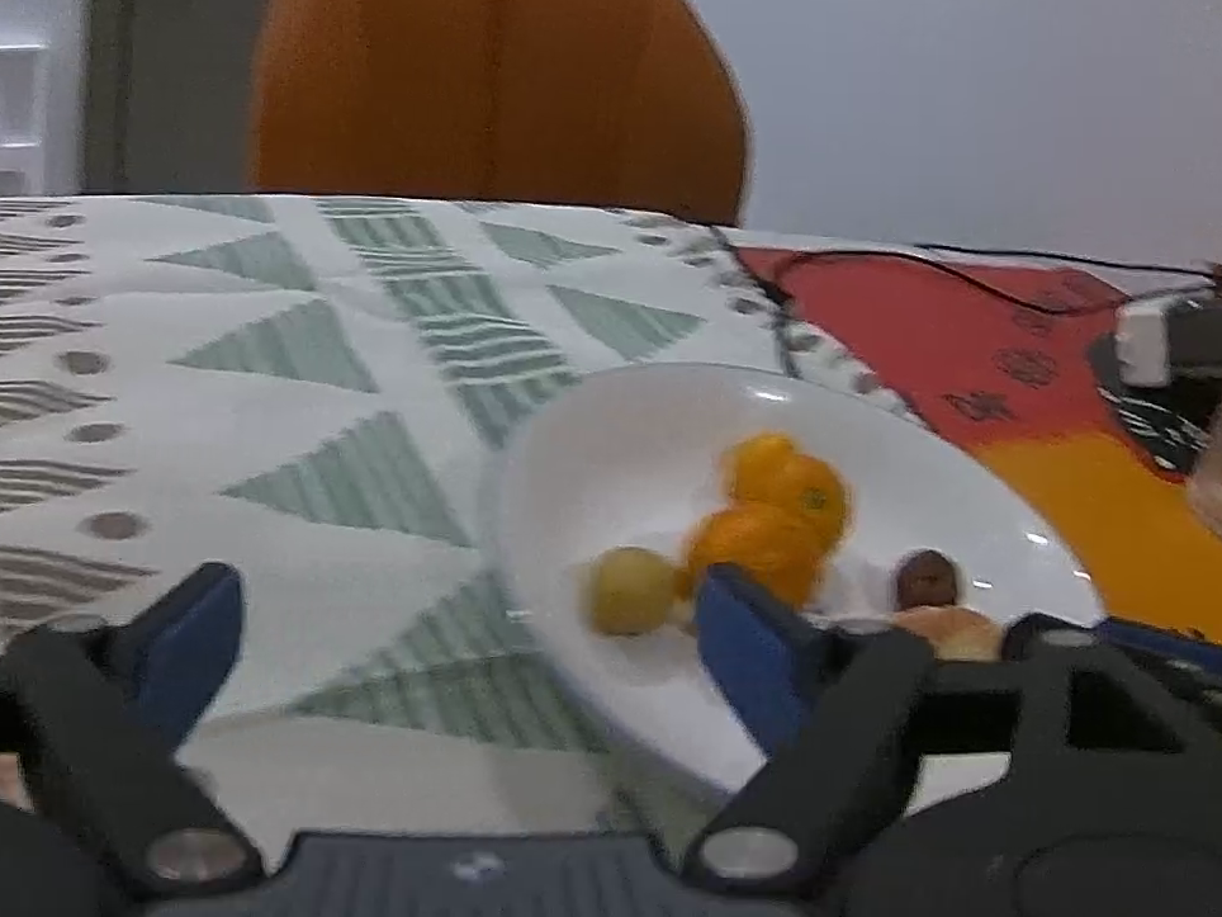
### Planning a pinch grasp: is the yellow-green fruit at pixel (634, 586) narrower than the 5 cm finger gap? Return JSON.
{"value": true}

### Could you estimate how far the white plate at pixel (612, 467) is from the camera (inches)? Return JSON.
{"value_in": 12.3}

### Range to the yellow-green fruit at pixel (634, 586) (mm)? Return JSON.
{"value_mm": 260}

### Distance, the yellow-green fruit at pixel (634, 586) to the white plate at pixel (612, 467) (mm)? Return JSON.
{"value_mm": 60}

